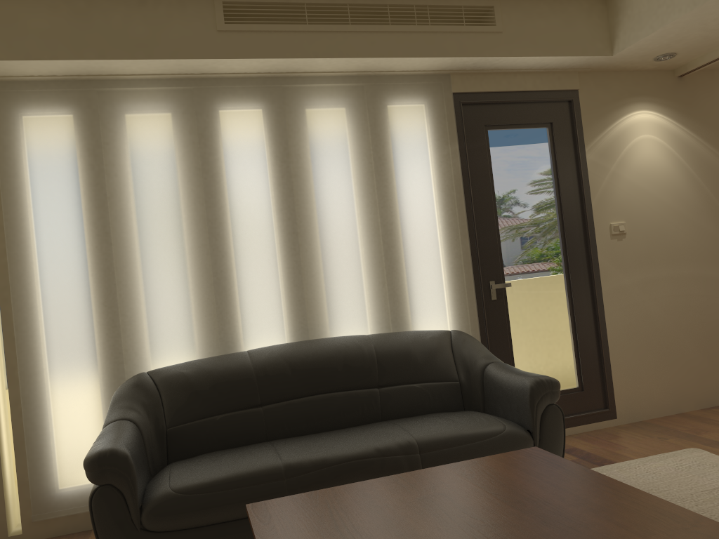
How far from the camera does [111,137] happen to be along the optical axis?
3668mm

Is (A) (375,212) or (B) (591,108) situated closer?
(A) (375,212)

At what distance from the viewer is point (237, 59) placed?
142 inches

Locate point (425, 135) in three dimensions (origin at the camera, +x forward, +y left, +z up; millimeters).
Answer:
(4204, -448, 908)

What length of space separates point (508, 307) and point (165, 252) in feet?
7.67

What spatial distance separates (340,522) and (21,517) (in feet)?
7.92

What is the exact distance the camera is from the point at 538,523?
1801mm

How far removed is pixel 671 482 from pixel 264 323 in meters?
2.44

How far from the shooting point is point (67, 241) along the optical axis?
3.58 m

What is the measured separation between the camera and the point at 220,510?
8.92 feet

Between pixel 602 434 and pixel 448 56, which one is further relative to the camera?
pixel 602 434

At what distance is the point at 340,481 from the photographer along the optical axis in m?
2.86

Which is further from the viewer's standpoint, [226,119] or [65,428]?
[226,119]

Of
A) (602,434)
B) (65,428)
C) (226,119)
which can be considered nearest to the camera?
(65,428)

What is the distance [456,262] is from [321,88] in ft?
4.77

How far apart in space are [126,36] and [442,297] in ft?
8.13

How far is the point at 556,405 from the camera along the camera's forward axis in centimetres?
323

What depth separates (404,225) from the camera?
4.13 meters

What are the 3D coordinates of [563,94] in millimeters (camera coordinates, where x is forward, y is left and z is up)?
(4530, -1484, 1274)

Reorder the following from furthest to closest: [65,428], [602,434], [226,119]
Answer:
[602,434], [226,119], [65,428]

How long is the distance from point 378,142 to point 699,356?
295cm

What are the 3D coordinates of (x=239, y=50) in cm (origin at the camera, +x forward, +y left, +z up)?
(361, 69, 127)

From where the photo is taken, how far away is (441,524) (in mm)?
1873
